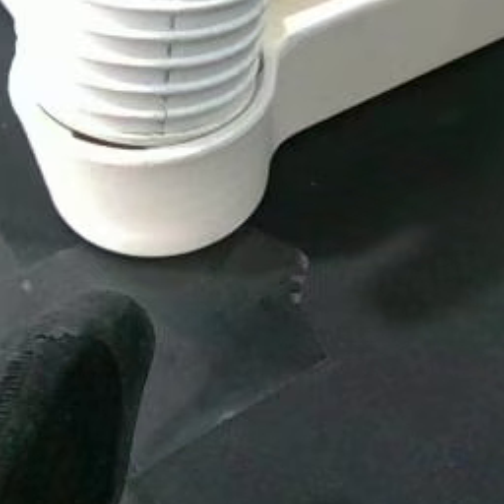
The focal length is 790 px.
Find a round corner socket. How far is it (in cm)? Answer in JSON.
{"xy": [174, 197], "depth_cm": 15.8}
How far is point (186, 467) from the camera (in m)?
0.147
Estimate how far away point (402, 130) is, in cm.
20.4
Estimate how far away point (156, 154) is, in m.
0.148
